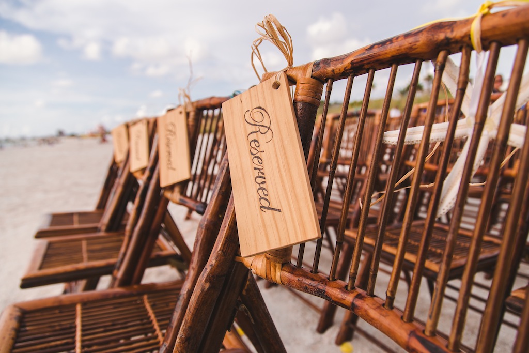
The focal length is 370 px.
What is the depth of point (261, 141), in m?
0.382
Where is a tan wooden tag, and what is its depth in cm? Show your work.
Position in the image: (268, 171)
Opposite edges: (257, 87), (279, 247)
Apparent size = sqrt((279 - 257)^2 + (247 - 87)^2) = 162 px
Physical size ≈ 16.5 cm
Distance = focal length * physical size / apparent size = 370 * 16.5 / 162 = 37.7 cm
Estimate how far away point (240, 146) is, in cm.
40.1
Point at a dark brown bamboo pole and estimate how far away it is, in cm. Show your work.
Position in the image: (463, 193)
Opposite edges: (429, 334), (497, 42)
Apparent size = sqrt((497 - 429)^2 + (334 - 42)^2) = 300 px
Physical size ≈ 23.0 cm
Distance = focal length * physical size / apparent size = 370 * 23.0 / 300 = 28.4 cm
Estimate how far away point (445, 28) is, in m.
0.283
